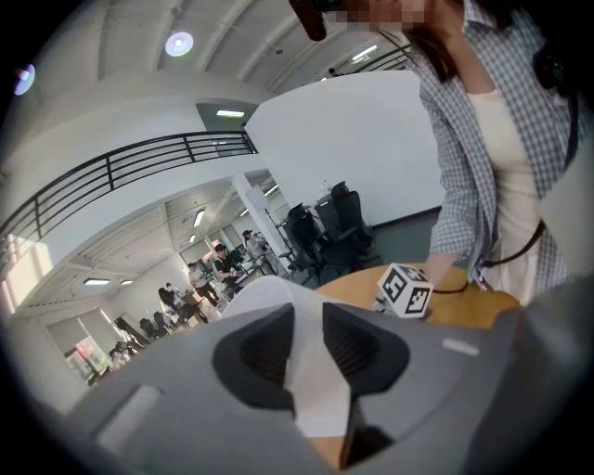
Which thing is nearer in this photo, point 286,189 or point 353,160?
point 353,160

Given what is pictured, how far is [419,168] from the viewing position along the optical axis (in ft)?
5.350

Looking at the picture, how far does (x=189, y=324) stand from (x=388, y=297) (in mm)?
2638

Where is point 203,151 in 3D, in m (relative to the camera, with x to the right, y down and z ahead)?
(-1.923, -1.660, 2.148)

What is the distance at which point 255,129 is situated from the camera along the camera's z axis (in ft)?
8.609

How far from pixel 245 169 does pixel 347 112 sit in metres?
2.166

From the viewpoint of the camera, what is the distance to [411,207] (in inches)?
77.59

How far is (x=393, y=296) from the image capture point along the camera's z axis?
0.217 meters

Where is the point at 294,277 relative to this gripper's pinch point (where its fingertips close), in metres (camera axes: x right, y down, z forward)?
(-0.140, 0.687, 2.308)

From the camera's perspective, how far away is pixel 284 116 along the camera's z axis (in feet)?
7.215

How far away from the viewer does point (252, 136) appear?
2.758 m

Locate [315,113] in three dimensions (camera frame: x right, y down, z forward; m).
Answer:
(0.225, -2.135, 1.955)

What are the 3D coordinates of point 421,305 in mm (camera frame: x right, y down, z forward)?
(214, 125, 189)

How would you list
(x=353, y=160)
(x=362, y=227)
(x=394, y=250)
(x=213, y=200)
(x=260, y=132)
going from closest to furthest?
(x=362, y=227) → (x=394, y=250) → (x=353, y=160) → (x=260, y=132) → (x=213, y=200)

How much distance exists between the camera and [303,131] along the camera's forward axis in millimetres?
2221

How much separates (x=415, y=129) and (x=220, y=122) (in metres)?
5.001

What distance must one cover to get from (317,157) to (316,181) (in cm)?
46.1

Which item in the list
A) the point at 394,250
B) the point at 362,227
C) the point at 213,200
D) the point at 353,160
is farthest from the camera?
the point at 213,200

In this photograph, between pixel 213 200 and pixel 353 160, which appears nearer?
pixel 353 160

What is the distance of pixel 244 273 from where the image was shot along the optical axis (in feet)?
7.907

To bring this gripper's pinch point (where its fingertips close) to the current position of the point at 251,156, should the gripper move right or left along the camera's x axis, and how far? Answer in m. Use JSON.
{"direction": "left", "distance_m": 1.141}

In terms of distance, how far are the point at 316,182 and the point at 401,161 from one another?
152.4 cm

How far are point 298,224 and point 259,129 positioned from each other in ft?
8.483

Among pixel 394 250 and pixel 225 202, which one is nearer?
pixel 394 250

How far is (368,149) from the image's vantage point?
1.895 metres

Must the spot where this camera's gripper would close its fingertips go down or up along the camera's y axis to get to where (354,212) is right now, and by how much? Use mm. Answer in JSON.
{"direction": "up", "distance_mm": 311}

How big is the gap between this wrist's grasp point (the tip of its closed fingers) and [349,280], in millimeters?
595
